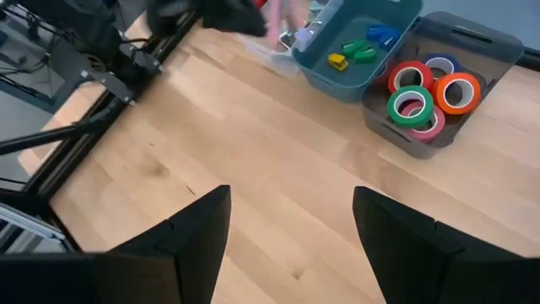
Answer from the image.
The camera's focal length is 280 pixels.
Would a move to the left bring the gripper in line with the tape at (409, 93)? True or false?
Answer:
False
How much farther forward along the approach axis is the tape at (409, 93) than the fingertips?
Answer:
32.0 cm
